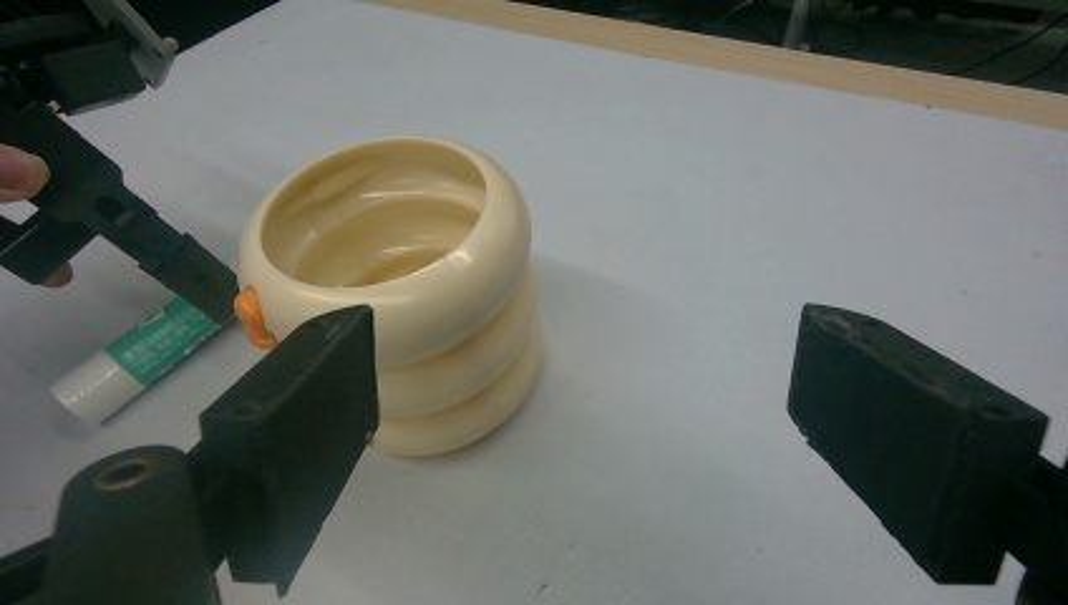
grip width for the glue stick at (124,369) = 24 mm.
the glue stick at (124,369) camera distance = 249 mm.
